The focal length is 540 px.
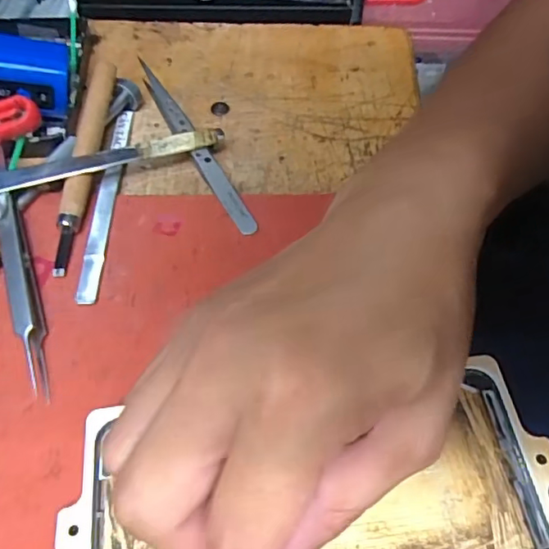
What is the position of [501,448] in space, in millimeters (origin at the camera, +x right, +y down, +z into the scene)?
(86, 66, 205)

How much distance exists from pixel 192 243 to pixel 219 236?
0.013m

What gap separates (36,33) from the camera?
0.335m

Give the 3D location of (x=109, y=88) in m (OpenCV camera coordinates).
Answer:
(-0.090, -0.102, 0.296)

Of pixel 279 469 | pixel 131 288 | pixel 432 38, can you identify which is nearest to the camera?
pixel 279 469

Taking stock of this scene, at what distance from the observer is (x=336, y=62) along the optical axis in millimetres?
336

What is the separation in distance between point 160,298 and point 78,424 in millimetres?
63

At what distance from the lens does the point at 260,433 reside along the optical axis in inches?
5.26

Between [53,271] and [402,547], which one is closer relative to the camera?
[402,547]

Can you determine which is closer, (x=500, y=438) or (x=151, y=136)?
(x=500, y=438)

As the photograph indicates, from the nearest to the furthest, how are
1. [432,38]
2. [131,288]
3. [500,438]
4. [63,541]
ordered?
[63,541], [500,438], [131,288], [432,38]

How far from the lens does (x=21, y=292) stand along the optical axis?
0.768ft

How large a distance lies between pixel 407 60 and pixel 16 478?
0.307 metres

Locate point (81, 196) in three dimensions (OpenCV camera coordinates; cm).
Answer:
(-9.4, -3.8, 26.5)

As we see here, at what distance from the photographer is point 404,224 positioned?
174 millimetres

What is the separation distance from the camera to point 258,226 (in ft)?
0.871

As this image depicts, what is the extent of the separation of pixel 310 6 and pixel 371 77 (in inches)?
2.86

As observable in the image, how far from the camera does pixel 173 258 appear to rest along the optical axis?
0.843 feet

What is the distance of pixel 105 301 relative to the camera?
0.243m

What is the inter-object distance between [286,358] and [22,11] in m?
0.521

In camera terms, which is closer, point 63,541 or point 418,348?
point 418,348

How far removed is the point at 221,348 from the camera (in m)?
0.147
